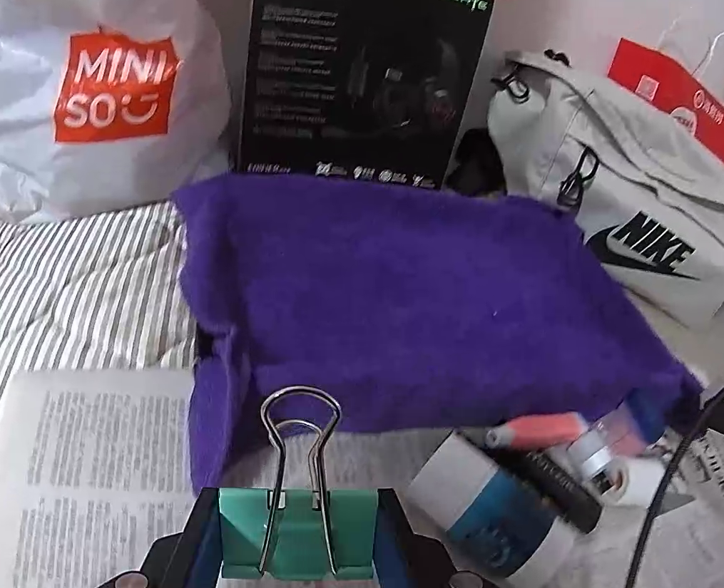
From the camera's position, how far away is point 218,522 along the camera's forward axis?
0.09m

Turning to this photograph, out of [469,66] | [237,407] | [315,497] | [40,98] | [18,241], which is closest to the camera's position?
[315,497]

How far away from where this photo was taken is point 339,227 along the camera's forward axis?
1.134ft

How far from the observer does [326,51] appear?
1.117 ft

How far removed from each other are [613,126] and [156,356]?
0.44 meters

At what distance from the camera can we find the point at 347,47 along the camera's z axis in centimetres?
34.1

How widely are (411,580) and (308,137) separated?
383mm

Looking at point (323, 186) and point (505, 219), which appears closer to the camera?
point (323, 186)

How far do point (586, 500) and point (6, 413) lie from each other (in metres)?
0.31

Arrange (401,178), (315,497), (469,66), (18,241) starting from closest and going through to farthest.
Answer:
(315,497)
(18,241)
(469,66)
(401,178)

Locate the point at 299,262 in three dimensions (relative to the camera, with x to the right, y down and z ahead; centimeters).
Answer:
(-4.2, -2.2, 30.1)

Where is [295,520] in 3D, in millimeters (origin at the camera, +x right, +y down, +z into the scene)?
(-15, 54, 94)

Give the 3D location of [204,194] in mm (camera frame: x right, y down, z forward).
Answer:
(-111, -76, 299)

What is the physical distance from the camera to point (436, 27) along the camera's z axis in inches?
13.44

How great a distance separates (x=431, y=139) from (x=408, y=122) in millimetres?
30

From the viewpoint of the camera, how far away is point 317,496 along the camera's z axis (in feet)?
0.32

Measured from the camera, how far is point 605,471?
0.20 m

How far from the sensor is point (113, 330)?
0.23 metres

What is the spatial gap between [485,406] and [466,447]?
41mm

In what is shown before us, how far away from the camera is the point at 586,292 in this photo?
1.187 ft

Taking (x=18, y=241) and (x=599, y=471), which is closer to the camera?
(x=599, y=471)

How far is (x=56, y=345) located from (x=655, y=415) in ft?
1.21

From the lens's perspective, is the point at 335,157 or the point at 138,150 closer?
the point at 138,150
